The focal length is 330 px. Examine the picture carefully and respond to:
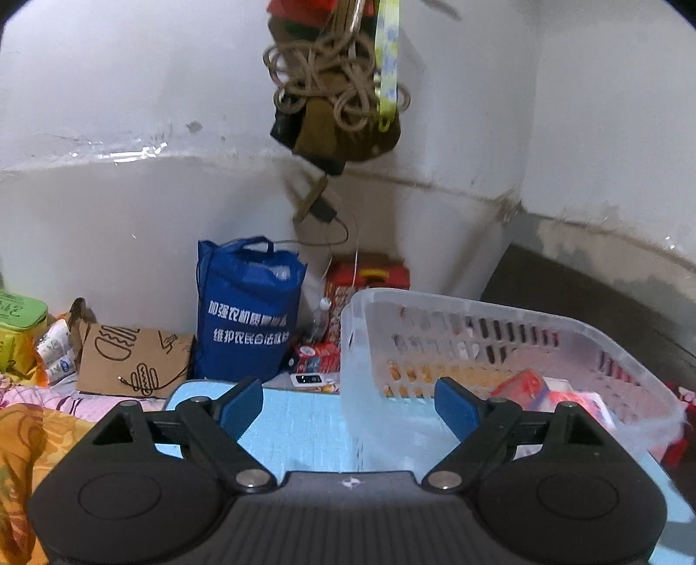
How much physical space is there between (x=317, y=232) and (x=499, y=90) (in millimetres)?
863

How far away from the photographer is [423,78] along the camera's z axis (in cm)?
77.0

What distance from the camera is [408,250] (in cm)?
100.2

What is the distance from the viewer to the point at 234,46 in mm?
546

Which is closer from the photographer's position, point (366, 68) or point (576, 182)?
point (366, 68)

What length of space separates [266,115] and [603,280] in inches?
44.00

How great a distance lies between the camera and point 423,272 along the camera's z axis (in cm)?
106.3

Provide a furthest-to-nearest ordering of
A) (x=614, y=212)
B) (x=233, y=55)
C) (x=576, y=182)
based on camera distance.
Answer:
(x=576, y=182), (x=614, y=212), (x=233, y=55)

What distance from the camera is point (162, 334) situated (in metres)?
0.75

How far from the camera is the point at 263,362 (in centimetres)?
75.8

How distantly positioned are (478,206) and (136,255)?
42.57 inches

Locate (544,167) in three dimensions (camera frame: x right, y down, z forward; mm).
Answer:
(758, -546, 989)

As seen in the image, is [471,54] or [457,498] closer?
[457,498]

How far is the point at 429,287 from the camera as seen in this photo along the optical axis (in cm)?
110.0

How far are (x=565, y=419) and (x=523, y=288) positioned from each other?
1140 mm

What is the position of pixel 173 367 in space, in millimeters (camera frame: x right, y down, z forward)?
(-423, 143, 698)

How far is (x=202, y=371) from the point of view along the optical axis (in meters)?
0.72
